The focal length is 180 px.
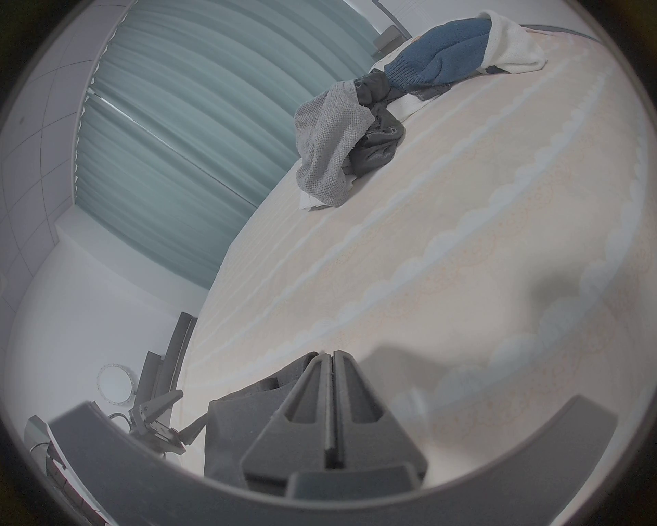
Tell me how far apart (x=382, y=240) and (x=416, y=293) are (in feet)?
0.20

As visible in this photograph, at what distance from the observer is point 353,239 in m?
0.18

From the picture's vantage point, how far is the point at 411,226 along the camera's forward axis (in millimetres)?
132

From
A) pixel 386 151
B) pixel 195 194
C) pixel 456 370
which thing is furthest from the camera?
pixel 195 194

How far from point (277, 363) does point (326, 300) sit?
0.09m

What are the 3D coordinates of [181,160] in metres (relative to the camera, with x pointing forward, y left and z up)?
(1.092, 1.243, 0.877)

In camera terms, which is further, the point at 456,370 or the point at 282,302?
the point at 282,302

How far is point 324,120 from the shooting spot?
0.615 ft

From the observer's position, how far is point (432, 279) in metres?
0.10

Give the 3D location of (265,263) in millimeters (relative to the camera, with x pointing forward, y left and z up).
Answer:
(363, 132, 2)

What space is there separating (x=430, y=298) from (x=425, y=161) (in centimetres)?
14.6

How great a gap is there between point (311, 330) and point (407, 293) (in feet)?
0.30

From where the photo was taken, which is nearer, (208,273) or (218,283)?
(218,283)

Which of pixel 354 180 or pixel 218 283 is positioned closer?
pixel 354 180

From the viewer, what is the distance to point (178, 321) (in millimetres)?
1783

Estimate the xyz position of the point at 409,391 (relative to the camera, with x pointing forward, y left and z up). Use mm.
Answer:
(78, -43, -68)

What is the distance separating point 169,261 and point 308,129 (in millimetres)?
2581

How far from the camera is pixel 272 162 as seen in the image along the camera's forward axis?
125.8cm

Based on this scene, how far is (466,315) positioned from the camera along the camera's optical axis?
0.08 metres

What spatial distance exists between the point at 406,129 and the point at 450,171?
0.15 metres

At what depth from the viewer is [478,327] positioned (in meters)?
0.07

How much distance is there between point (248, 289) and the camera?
0.36 meters

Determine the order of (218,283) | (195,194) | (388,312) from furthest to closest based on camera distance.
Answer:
(195,194)
(218,283)
(388,312)
